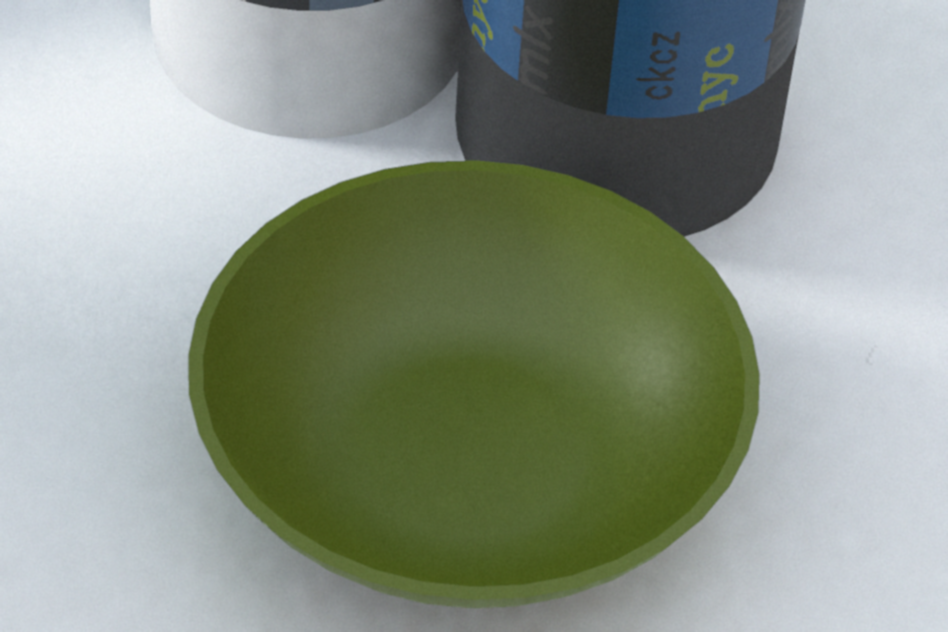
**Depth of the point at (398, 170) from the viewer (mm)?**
Approx. 595 millimeters.

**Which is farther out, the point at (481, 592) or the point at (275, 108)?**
The point at (275, 108).

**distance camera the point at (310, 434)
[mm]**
Approx. 579 millimeters.

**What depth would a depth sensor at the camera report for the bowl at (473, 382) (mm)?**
Approx. 592 millimeters.

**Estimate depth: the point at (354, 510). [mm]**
Approx. 568 millimeters.

